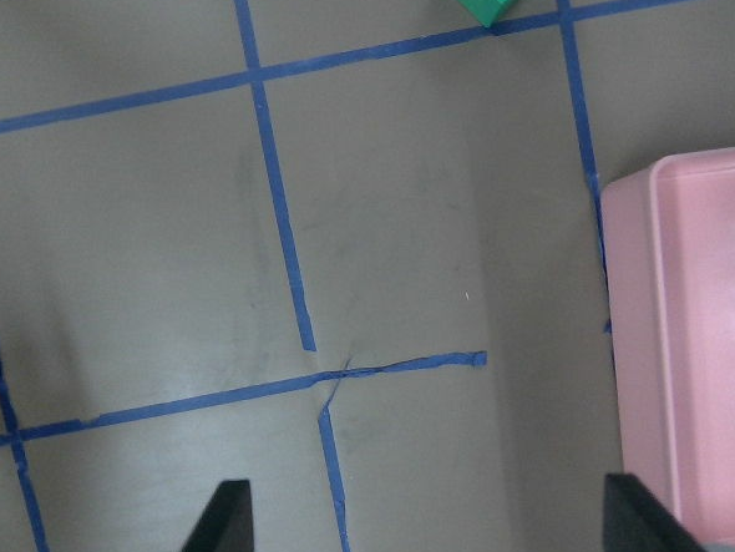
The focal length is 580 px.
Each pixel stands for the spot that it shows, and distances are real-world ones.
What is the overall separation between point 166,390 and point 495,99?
33.5cm

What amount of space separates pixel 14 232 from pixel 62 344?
0.303 ft

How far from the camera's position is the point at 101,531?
46.2cm

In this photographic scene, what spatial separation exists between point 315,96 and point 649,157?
25.5 centimetres

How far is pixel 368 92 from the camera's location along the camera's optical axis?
0.431 m

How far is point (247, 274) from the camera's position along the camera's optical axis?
1.456 ft

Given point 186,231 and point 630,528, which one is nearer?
point 630,528

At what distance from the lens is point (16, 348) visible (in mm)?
451

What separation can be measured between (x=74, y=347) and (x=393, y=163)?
28.3cm

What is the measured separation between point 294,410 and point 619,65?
359 millimetres

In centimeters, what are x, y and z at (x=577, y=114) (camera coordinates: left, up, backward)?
(-15.7, 12.1, -43.0)

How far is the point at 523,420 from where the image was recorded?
0.450 m

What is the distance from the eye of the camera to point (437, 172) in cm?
43.5

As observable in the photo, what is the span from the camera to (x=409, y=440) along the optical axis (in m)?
0.453

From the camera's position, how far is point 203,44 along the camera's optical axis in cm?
43.0

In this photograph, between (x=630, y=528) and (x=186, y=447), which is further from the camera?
(x=186, y=447)

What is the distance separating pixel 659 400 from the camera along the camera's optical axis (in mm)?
361

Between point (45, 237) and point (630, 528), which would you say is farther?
point (45, 237)

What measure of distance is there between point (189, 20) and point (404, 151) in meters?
0.184

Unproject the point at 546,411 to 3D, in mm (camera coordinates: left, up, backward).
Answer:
(-140, -107, -449)

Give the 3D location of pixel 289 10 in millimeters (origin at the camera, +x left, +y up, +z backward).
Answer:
(57, 195, -428)
